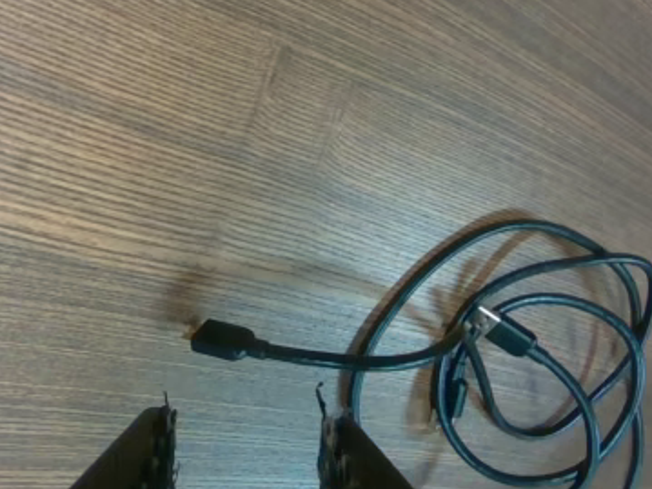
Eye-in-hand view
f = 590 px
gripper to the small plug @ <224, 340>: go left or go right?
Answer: Left
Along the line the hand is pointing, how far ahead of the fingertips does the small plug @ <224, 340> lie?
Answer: 12.2 cm
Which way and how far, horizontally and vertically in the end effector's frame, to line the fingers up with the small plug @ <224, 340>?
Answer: 1.2 cm left, then 7.0 cm down
